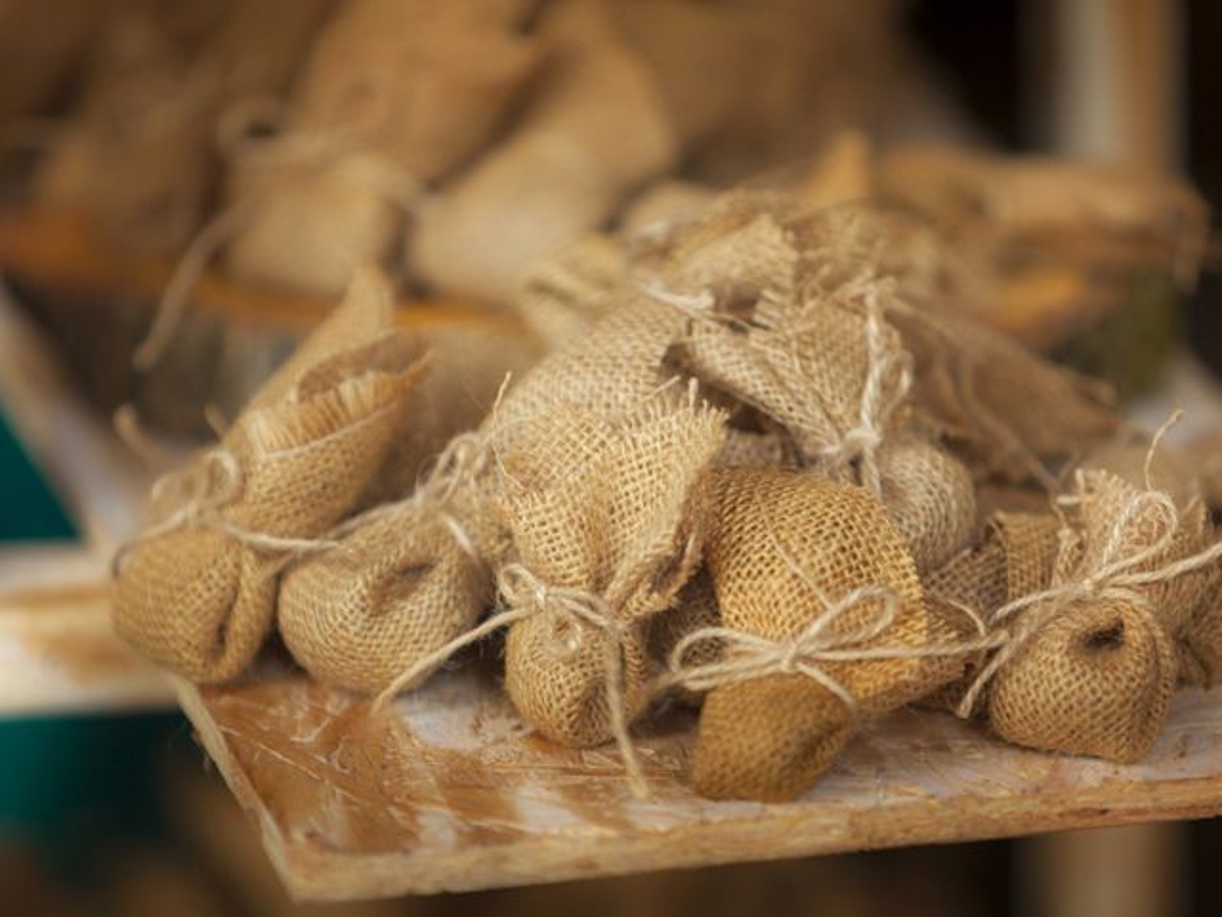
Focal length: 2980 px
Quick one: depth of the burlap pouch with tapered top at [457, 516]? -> In camera coordinates, the burlap pouch with tapered top at [457, 516] has a depth of 81.9 cm.
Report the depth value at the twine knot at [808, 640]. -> The camera is separated from the twine knot at [808, 640] by 75.0 cm.
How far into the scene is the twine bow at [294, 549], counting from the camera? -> The range from the camera to the twine bow at [294, 549] is 82.6 cm.
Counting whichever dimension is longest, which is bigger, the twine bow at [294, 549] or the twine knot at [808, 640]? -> Taking the twine bow at [294, 549] and the twine knot at [808, 640] at their real sizes, the bigger is the twine bow.
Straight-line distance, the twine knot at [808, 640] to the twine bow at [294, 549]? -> From the twine knot at [808, 640] to the twine bow at [294, 549] it is 15.8 cm.
